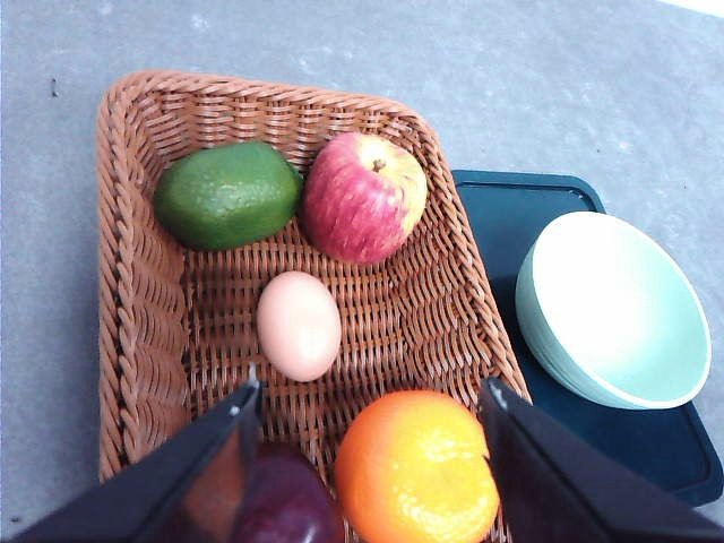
How broad is the red-yellow apple near (365,187) in cm?
Roughly 6.6 centimeters.
What's the distance to the red-yellow apple near (365,187) from the camera position in cm?
The red-yellow apple near (365,187) sits about 27.5 centimeters away.
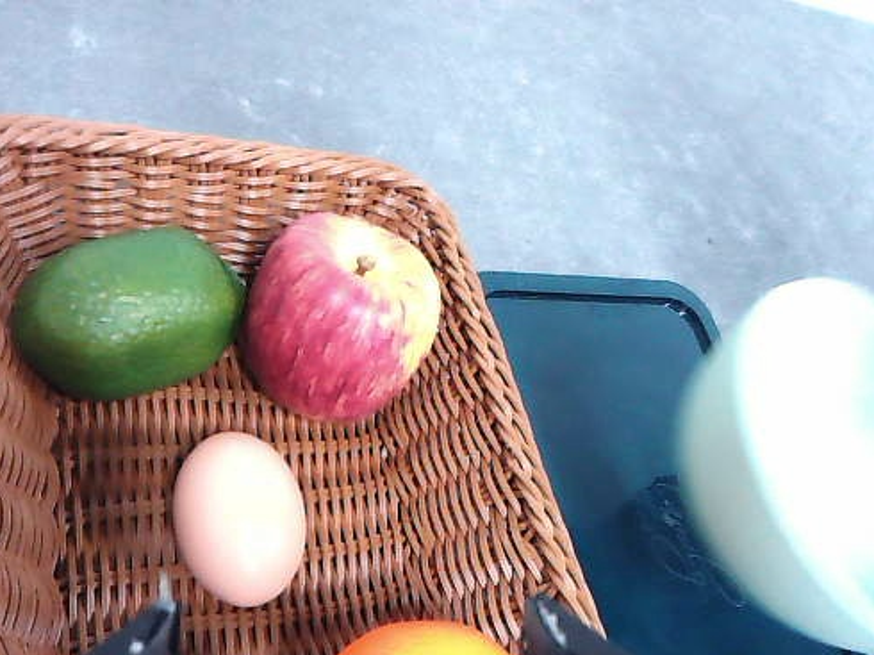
What's the distance to the basket near (430,504) from the camera position in cm?
The basket near (430,504) sits about 31.6 centimeters away.
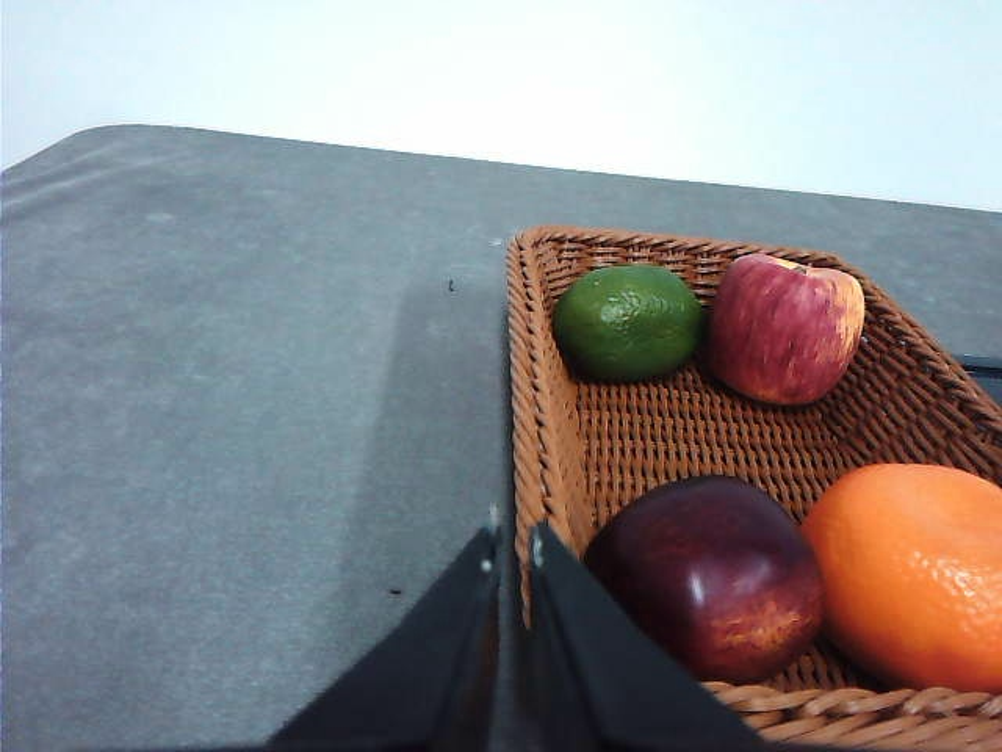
What's the distance to the basket near (597,445) from the camera position in cm?
The basket near (597,445) sits about 32.1 centimeters away.
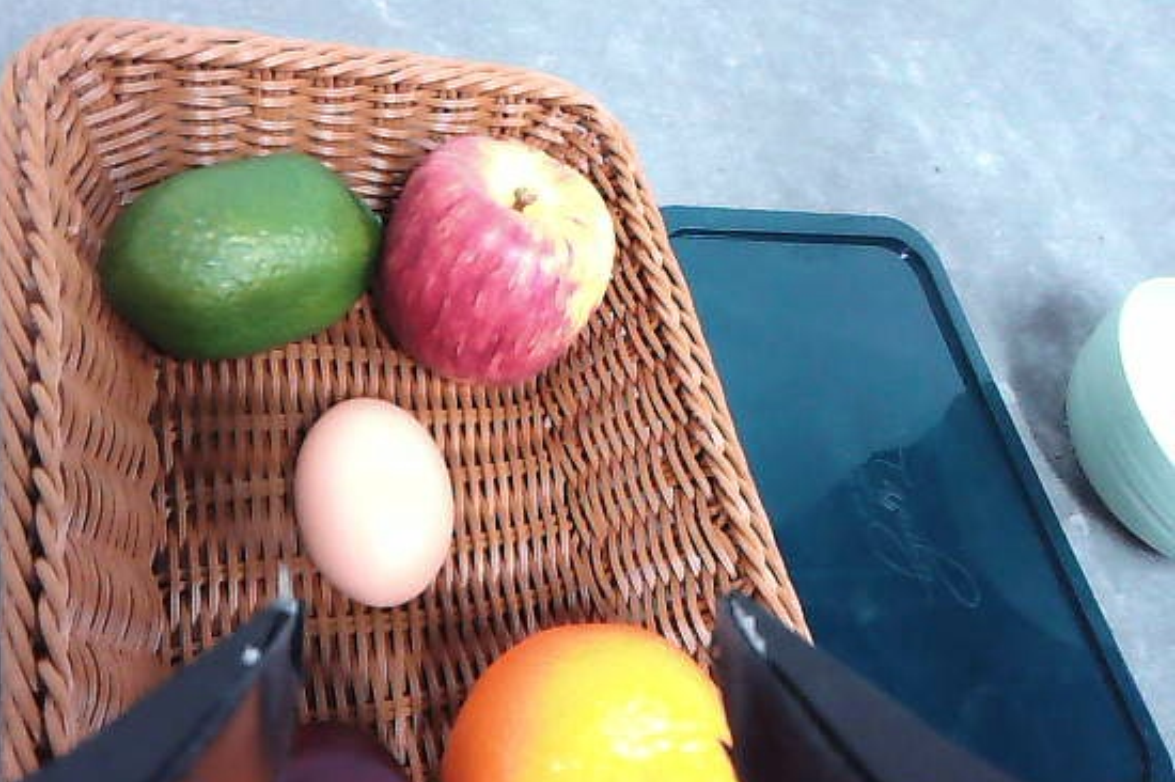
What's the distance to the basket near (603,483) from the camera position in cm?
The basket near (603,483) sits about 31.6 centimeters away.
